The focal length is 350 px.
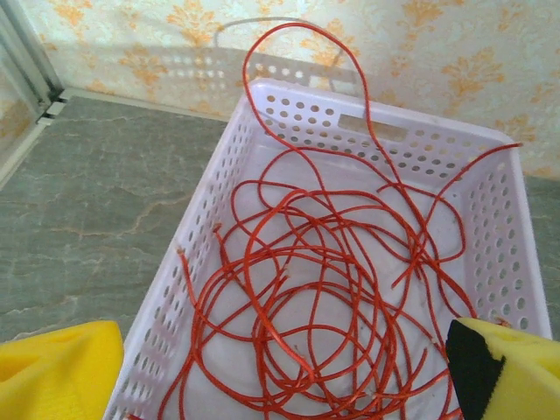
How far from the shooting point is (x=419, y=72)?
0.347 meters

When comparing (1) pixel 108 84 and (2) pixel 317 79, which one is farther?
(1) pixel 108 84

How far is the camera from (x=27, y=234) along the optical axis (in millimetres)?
319

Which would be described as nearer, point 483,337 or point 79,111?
point 483,337

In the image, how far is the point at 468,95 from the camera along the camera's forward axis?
35.7cm

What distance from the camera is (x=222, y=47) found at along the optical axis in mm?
368

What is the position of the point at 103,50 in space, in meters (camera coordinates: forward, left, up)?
(0.400, 0.202, 0.188)

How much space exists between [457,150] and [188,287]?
27.8cm

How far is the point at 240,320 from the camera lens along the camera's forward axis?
28.6cm

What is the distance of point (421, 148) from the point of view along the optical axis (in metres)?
0.342

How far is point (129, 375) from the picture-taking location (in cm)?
20.1

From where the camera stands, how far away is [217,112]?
0.438 meters

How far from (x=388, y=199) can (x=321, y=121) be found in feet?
0.350

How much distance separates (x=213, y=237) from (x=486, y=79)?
1.013ft

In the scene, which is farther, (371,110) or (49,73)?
(49,73)

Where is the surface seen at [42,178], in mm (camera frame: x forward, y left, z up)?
(355, 243, 34)

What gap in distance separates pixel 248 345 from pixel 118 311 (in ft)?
0.373

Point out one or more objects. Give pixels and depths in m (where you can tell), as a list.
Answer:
- lilac perforated plastic basket [203, 229]: 0.277 m
- thin red wires [325, 289]
